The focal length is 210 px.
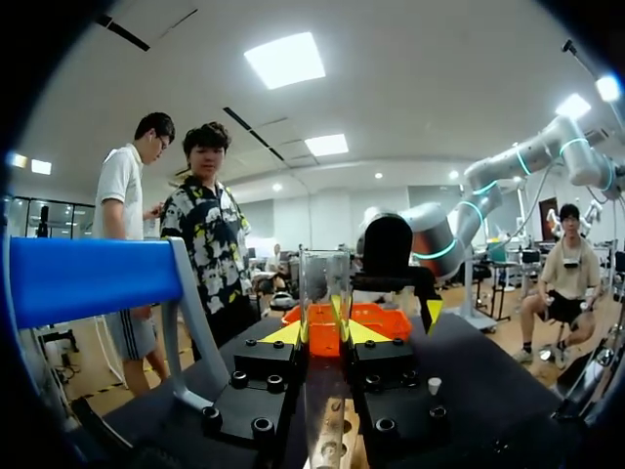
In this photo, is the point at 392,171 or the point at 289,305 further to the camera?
the point at 392,171

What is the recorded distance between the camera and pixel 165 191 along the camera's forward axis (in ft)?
12.453

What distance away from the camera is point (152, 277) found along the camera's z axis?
16.2 centimetres

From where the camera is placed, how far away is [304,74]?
1427 millimetres

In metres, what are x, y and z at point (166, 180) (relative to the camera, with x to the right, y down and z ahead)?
(-3.282, -1.349, 3.312)

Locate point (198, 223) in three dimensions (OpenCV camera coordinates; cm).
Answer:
(-41.6, -7.1, 60.9)

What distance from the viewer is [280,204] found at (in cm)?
575.8

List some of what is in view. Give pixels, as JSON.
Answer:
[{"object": "clear glass test tube", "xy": [324, 275]}]

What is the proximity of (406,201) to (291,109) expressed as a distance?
156.49 inches

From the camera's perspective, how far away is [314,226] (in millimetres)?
5516

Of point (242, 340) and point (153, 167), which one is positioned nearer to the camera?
point (242, 340)

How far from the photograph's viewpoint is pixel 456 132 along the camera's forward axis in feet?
7.778

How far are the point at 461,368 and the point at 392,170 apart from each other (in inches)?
168.32

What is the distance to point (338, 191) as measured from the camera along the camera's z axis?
5.380m

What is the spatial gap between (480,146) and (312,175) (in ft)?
11.303

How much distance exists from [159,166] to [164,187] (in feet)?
3.941

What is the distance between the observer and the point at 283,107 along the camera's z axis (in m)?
1.994

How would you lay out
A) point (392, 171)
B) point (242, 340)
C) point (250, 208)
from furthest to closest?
point (250, 208), point (392, 171), point (242, 340)
